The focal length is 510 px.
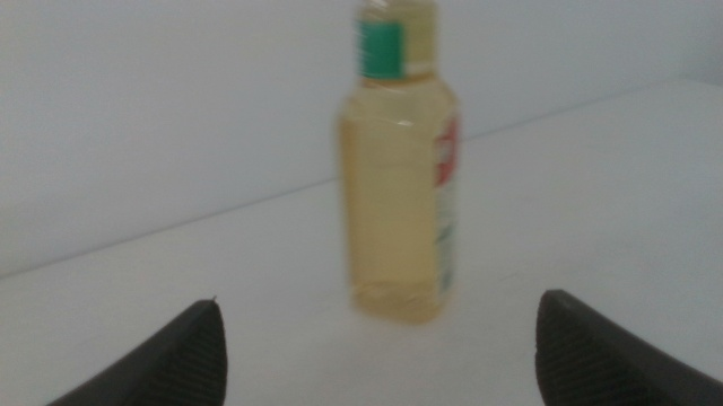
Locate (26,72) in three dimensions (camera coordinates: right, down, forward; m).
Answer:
(-0.239, -0.094, 0.366)

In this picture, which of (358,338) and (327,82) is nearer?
(358,338)

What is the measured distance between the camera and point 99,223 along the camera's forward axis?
0.44 metres

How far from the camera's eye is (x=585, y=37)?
59.2cm

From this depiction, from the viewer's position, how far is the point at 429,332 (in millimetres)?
320

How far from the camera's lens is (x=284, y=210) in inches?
18.90

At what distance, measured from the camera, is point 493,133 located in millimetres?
595

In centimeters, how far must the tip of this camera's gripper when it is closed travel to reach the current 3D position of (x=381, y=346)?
19.9

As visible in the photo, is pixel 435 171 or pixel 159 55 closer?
pixel 435 171

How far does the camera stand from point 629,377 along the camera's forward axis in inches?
3.23

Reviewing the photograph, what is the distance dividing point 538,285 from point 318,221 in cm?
19.5

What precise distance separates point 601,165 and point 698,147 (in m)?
0.10

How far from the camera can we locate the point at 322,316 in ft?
1.12

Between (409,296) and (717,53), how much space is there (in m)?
0.65

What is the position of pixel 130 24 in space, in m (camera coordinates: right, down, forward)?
(-0.176, -0.137, 0.392)

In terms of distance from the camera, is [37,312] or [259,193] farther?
[259,193]

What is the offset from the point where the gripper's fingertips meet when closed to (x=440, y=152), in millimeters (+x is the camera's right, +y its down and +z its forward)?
(39, -59, 159)

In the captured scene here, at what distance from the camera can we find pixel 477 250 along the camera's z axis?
15.68 inches

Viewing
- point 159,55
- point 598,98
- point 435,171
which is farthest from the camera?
point 598,98

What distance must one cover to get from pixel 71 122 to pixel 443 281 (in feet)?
1.00

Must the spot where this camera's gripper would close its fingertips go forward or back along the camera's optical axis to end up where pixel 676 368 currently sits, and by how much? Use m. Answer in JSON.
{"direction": "back", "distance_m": 0.037}

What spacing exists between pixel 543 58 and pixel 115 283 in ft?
1.61

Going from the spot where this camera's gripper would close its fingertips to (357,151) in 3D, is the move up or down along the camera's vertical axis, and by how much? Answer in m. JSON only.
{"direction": "up", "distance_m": 0.060}

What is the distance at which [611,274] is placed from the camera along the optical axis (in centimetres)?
35.6

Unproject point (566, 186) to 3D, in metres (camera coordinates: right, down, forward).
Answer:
(0.192, -0.016, 0.481)

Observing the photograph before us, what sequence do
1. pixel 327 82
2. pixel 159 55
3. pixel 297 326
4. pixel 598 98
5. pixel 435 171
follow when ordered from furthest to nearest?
pixel 598 98
pixel 327 82
pixel 159 55
pixel 297 326
pixel 435 171

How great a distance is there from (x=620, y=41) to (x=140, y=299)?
1.944 feet
